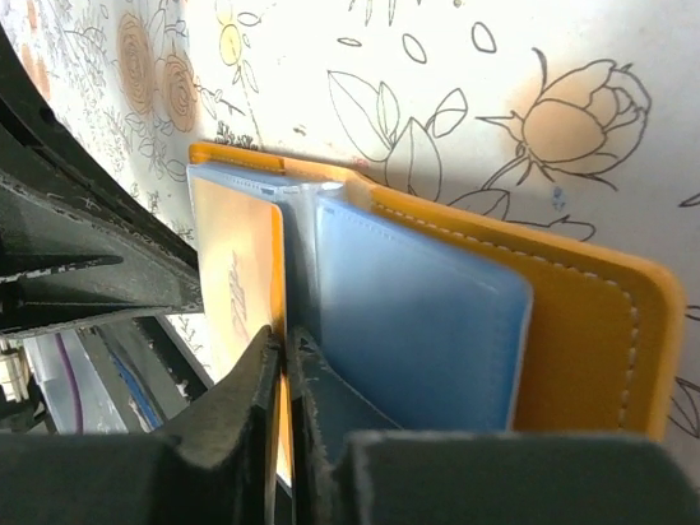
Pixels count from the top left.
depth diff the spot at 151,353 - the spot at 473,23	0.199 m
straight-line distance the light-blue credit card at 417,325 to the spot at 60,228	0.127 m
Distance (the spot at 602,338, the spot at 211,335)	0.137 m
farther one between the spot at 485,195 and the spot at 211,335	The spot at 211,335
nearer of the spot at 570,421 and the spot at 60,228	The spot at 570,421
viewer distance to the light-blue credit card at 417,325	0.098 m
